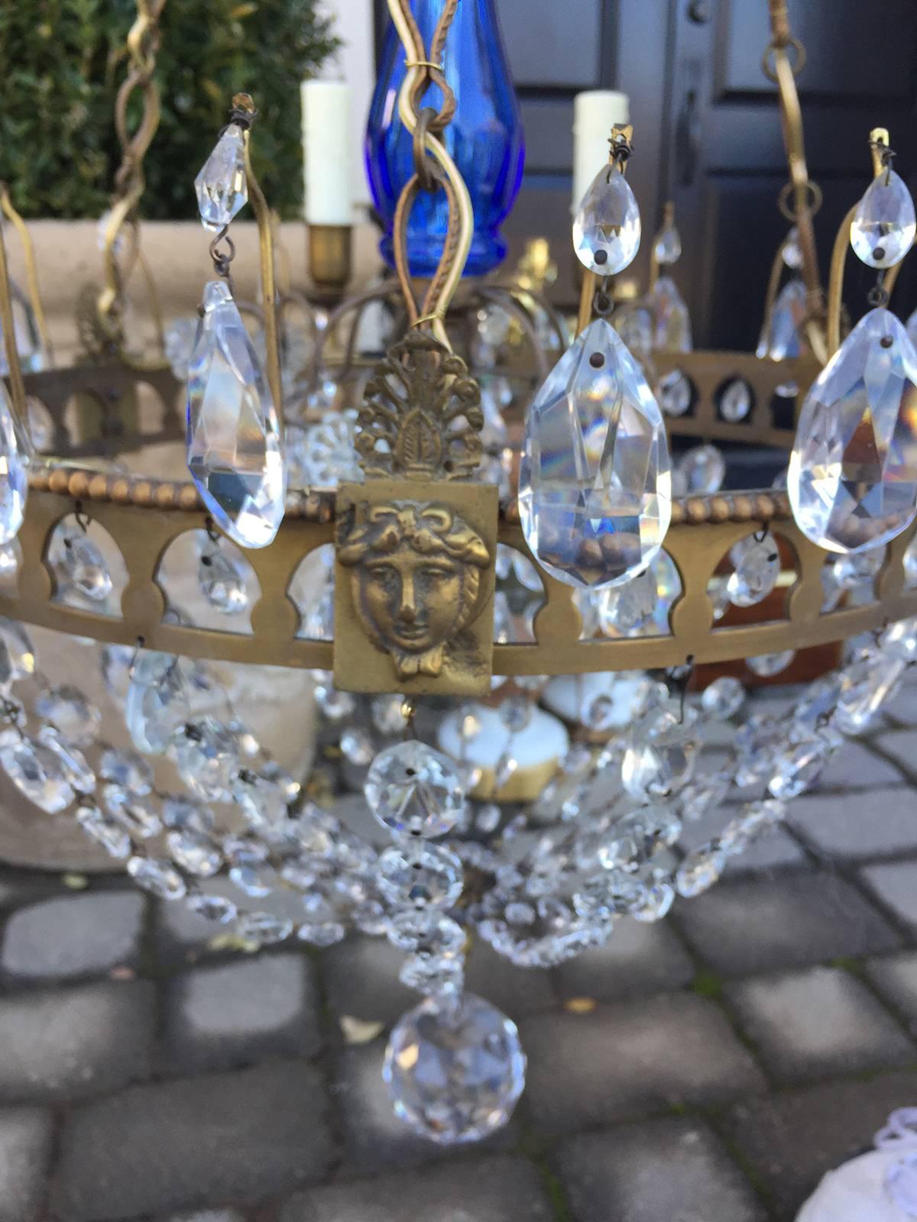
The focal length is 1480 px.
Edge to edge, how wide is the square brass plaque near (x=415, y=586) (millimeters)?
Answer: Maybe 40 mm.
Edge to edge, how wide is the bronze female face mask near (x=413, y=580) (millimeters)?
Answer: Maybe 36 mm.
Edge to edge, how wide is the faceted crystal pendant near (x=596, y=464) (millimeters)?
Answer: Maybe 36 mm.
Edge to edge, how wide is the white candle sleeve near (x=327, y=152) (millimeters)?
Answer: Maybe 25 mm.
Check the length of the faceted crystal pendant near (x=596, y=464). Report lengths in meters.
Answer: Looks like 0.065 m.
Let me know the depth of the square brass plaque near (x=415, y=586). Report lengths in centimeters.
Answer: Depth: 37.7 cm.
